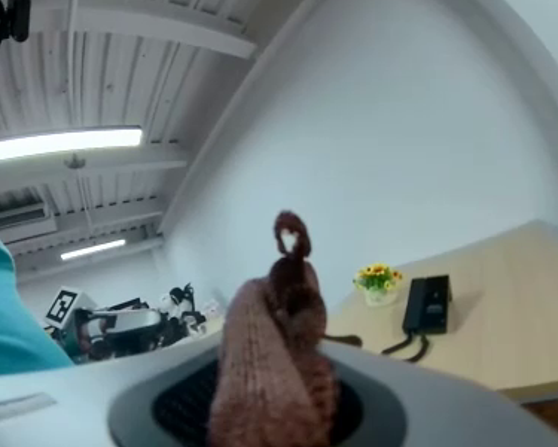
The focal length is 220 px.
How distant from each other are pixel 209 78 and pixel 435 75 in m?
1.941

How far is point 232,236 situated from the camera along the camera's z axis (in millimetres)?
2528

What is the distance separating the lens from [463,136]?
2.955ft

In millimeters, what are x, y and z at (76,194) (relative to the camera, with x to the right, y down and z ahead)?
(-2979, -456, 2582)

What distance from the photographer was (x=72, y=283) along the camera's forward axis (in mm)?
3426

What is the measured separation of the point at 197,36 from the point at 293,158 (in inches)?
44.78

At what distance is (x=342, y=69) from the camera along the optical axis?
1.247 m

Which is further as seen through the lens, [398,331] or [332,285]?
[332,285]

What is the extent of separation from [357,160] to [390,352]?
3.702ft

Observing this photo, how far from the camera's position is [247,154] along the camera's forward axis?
2060mm

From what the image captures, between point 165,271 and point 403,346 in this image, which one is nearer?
point 403,346

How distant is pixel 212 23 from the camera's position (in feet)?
4.319

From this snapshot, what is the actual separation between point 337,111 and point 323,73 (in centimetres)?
28.4

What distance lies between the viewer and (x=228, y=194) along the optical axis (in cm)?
241.7

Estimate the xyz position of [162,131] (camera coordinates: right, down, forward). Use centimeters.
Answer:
(-137.5, -111.1, 238.7)

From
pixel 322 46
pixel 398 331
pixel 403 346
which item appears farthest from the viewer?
pixel 322 46

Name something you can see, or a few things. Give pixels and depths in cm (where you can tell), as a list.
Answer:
- phone [429,301]: 52.8 cm
- reddish-brown cloth [267,356]

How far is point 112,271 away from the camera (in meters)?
4.055
